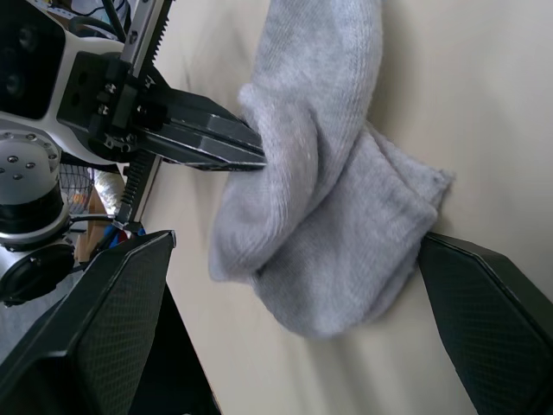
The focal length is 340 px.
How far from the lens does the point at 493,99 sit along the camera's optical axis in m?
0.09

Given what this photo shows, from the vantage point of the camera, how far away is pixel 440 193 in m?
0.10

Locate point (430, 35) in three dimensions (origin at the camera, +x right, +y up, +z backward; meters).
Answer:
(0.049, 0.054, -0.106)

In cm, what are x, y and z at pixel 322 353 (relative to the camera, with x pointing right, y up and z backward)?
(1.9, -6.1, -13.9)

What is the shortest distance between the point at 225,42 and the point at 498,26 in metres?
0.20

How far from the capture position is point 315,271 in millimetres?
116

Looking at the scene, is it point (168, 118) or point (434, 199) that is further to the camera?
point (168, 118)

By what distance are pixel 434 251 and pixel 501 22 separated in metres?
0.07

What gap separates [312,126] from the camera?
0.347 feet

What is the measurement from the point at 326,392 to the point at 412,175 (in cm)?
9.6

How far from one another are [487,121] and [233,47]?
0.634 ft

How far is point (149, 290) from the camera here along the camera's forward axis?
0.08 meters

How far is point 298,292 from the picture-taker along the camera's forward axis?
0.401 feet

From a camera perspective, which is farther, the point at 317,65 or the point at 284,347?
the point at 284,347

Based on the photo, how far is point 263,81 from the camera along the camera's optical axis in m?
0.14

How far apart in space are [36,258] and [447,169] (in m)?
0.33

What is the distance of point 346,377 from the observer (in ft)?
0.42

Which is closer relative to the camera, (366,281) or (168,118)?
(366,281)

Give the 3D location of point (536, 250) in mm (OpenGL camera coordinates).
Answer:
(61, -11, -78)

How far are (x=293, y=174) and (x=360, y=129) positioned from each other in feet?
0.09

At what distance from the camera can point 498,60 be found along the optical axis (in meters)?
0.09
